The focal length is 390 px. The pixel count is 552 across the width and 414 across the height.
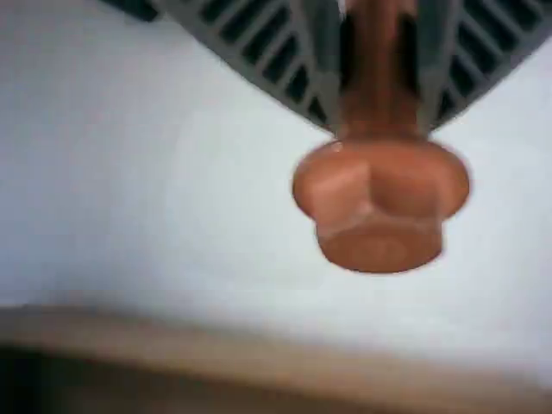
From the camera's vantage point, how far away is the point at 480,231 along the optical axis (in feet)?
0.837

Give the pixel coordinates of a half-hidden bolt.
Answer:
[379,208]

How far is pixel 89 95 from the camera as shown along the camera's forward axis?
8.46 inches

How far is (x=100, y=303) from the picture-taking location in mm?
225

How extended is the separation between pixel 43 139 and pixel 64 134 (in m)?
0.011

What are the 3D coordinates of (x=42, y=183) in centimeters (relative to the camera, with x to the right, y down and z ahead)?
(-12.2, -1.0, 21.4)

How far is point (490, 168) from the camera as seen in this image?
10.03 inches

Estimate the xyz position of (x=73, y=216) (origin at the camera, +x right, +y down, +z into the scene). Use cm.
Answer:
(-10.6, 0.8, 21.7)

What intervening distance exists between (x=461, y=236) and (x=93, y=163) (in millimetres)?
228

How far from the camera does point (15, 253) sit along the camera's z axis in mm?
216

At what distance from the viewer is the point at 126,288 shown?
22.5 cm

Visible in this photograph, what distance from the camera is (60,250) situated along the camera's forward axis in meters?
0.219

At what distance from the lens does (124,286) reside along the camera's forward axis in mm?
225
